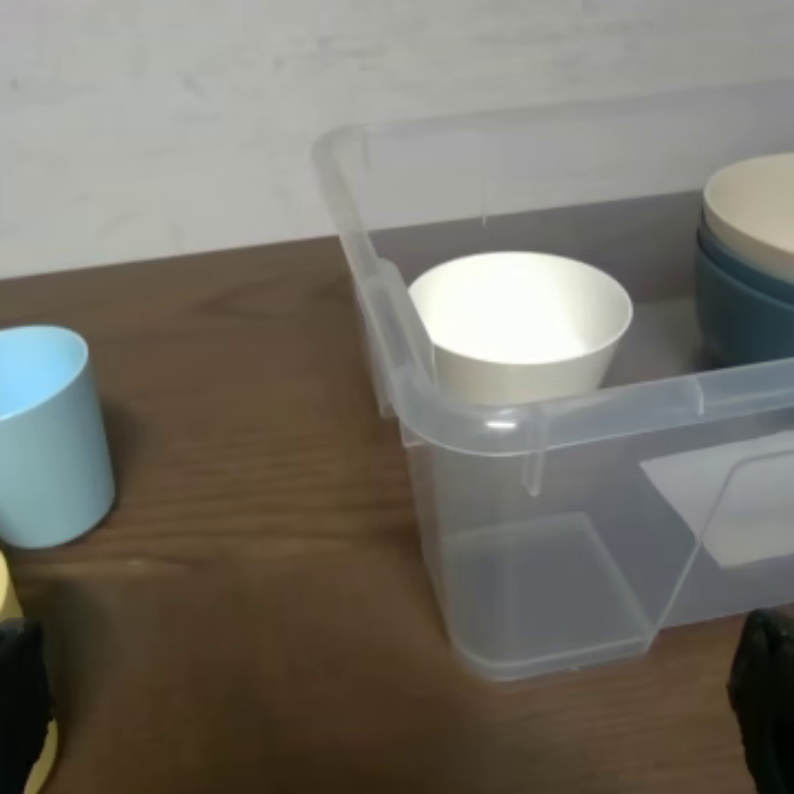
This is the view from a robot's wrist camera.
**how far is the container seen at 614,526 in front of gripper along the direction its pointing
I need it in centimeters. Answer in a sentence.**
For the fingertips to be even with the container seen at 614,526, the arm must advance 10.8 cm.

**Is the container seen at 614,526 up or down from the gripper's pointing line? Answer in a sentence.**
In the gripper's own frame, the vertical direction toward the container seen at 614,526 is down.

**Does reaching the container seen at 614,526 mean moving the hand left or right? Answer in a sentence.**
In this image, the container seen at 614,526 sits on the gripper's right.

